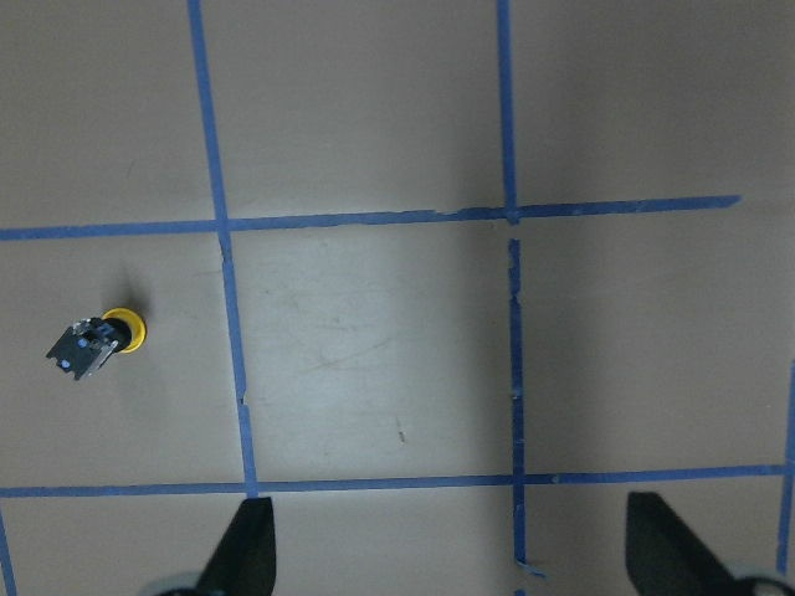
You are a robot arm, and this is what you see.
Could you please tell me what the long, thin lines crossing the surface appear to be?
Strips of tape
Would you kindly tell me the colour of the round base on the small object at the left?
The round base is yellow.
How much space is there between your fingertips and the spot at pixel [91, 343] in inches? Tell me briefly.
Roughly 14.2 in.
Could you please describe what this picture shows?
A greyish surface is marked into a grid with blue lines, with a small black and yellow object lying at the left and dark gripper fingers at the bottom edge.
